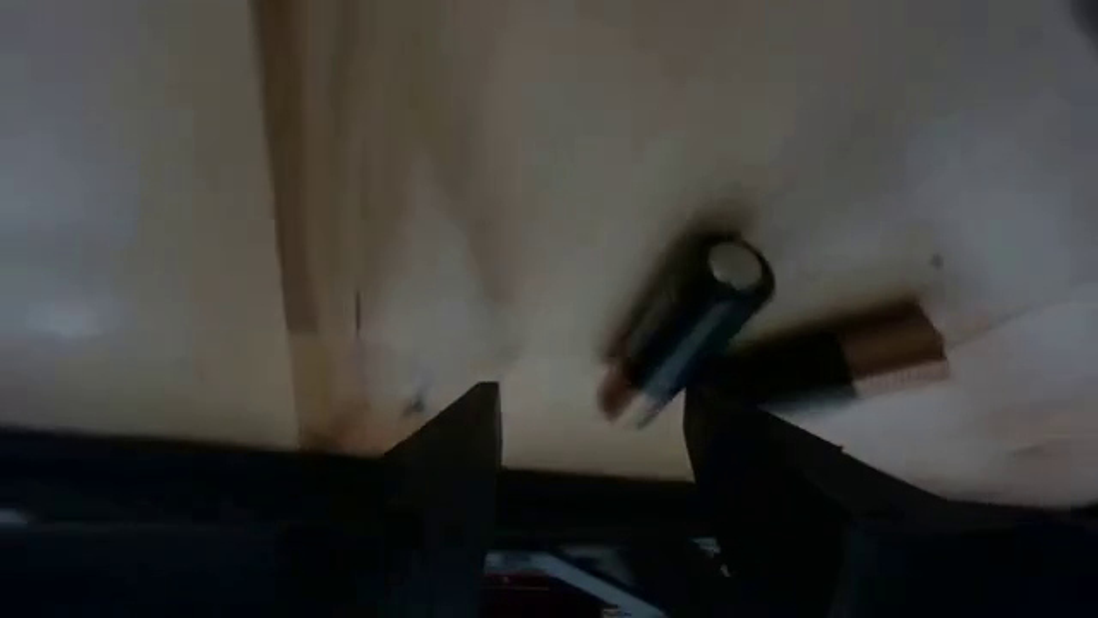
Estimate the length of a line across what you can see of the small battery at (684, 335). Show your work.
Actual size ≈ 1.4 cm
Opposite edges: (646, 303), (708, 356)
Size in pixels = √((708 - 646)² + (356 - 303)²) = 82 px
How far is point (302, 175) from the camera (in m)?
0.075
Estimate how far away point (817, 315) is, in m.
0.108
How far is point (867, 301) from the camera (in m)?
0.105
